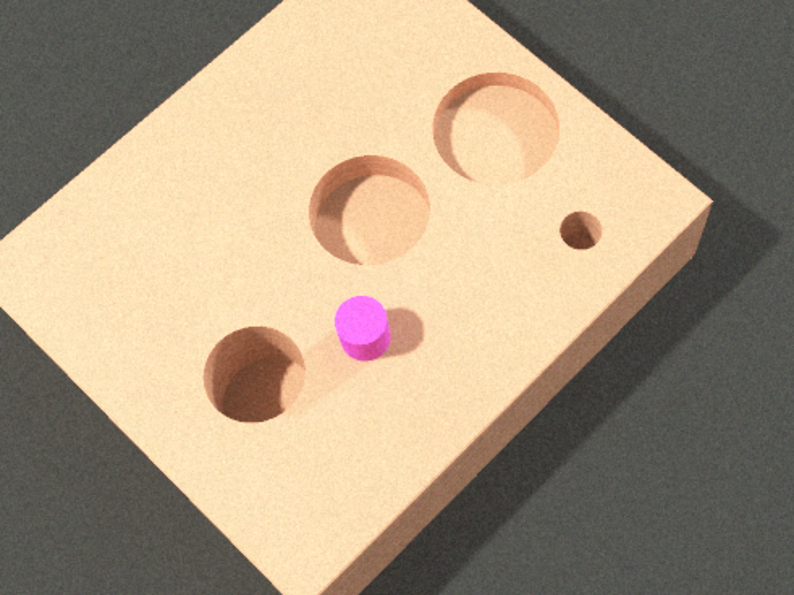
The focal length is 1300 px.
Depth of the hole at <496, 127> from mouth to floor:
0.7 centimetres
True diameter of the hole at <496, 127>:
3.5 centimetres
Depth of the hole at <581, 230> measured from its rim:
1.6 centimetres
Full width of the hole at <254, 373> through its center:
2.7 centimetres
